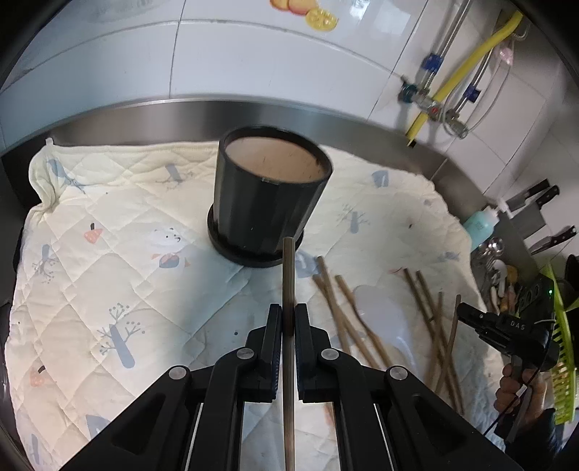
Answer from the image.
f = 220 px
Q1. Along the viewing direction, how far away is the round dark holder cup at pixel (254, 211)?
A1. 17.5 centimetres

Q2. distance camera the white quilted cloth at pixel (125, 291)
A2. 17.1 centimetres

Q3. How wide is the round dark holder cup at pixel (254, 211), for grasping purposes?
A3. 9.0 centimetres

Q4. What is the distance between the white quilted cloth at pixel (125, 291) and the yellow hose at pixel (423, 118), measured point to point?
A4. 55.9 centimetres

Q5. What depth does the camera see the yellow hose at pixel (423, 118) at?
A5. 33.8 centimetres

